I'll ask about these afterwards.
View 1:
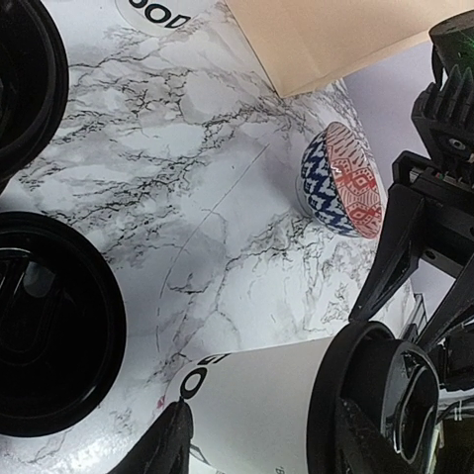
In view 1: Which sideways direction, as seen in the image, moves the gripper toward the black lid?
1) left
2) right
1)
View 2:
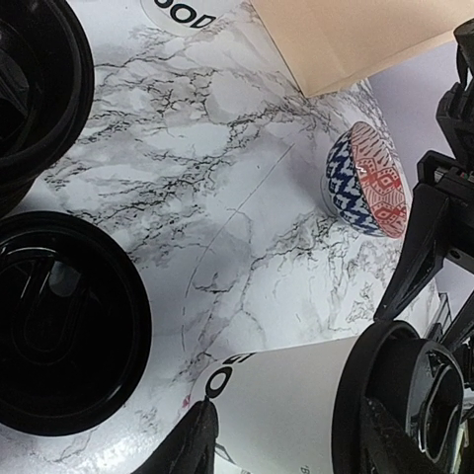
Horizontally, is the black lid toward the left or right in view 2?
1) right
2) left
2)
